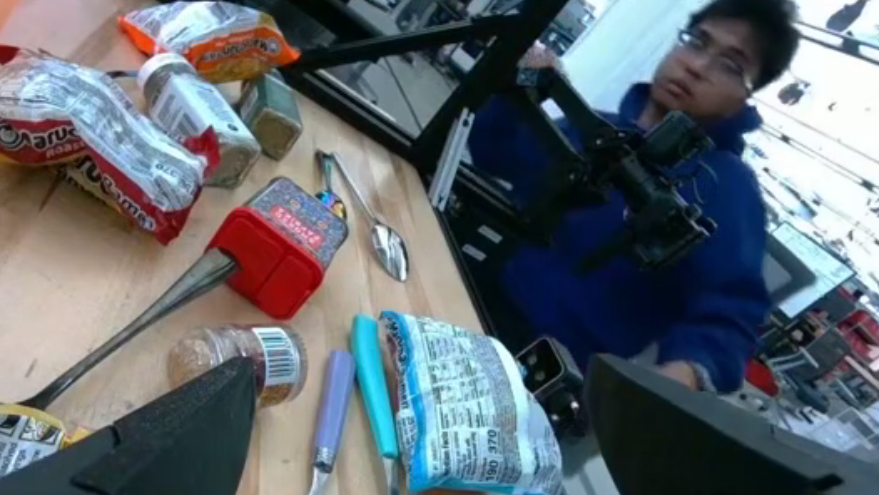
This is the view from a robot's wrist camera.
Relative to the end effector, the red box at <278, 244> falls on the left.
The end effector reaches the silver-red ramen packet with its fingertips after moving 15.2 cm to the left, 3.7 cm up and 17.7 cm forward.
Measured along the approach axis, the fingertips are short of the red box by 20.2 cm.
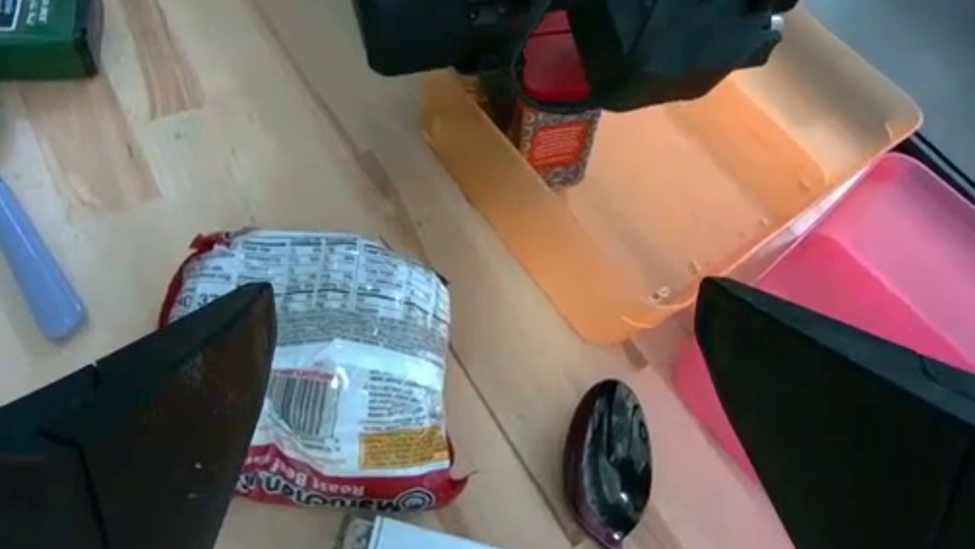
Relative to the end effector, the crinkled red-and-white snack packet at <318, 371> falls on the left.
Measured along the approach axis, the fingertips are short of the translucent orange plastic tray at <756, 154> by 31.0 cm.
